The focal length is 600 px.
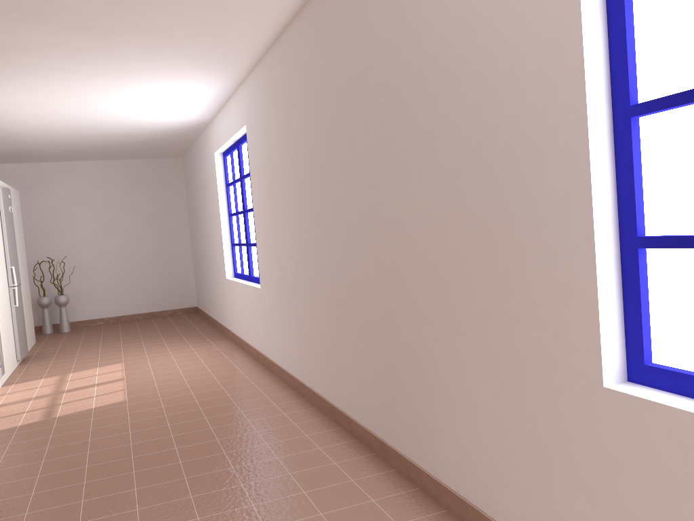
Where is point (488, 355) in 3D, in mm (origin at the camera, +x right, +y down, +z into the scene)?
(495, 329, 2093)

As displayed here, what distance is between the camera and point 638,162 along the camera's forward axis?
156 cm

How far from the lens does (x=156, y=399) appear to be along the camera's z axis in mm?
4583

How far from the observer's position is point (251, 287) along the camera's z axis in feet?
18.6

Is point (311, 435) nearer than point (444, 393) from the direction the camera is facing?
No

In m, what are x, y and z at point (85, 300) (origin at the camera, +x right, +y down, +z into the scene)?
(-3.98, 0.61, 9.13)

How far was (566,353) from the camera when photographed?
5.67 feet

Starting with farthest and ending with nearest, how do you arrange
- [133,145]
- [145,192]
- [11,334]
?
[145,192] → [133,145] → [11,334]

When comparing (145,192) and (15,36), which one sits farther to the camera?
(145,192)

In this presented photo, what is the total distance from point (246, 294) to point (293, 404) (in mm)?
2000

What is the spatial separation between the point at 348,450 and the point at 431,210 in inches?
59.3

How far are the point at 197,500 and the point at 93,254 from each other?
7253 millimetres

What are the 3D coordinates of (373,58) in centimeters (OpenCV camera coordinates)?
(12, -92, 272)

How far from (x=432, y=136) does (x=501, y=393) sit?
3.22ft

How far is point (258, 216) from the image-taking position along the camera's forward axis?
5119mm

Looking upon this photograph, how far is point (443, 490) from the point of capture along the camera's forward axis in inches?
97.6

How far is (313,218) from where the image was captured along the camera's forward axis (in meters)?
3.75

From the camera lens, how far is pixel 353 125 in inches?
119

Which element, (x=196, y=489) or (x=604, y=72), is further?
(x=196, y=489)

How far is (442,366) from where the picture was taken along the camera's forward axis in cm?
241

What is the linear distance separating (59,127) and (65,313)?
10.7 feet

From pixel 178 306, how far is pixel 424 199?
789cm

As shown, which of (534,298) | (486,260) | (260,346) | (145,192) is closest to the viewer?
(534,298)
